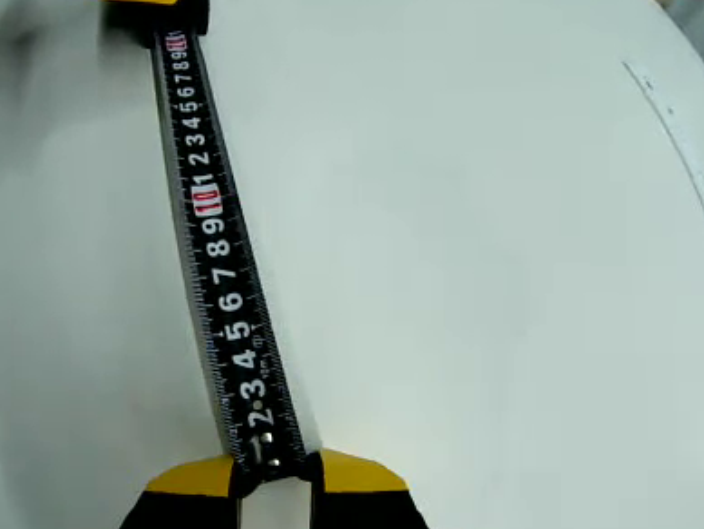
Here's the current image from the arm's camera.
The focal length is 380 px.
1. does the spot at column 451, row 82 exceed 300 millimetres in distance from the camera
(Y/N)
N
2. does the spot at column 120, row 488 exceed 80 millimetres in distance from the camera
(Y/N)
Y
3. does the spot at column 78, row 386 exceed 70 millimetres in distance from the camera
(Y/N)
Y
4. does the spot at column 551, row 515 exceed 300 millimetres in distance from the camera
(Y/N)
N
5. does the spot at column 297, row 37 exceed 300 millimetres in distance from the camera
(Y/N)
N
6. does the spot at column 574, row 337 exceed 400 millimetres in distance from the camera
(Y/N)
N
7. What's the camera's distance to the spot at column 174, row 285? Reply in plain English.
In this image, the depth of the spot at column 174, row 285 is roughly 133 millimetres.
